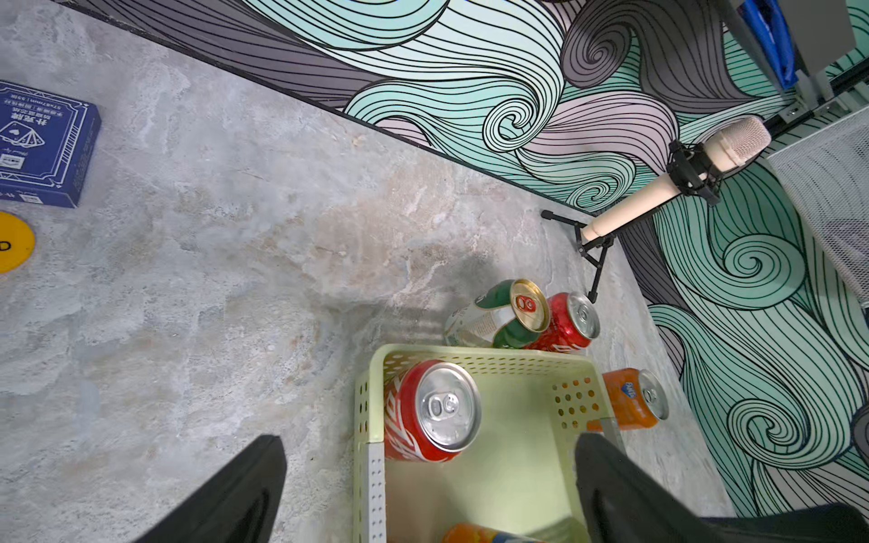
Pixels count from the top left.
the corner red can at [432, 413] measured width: 69 mm
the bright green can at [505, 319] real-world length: 101 mm
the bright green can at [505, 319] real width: 62 mm
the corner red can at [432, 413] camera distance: 202 mm
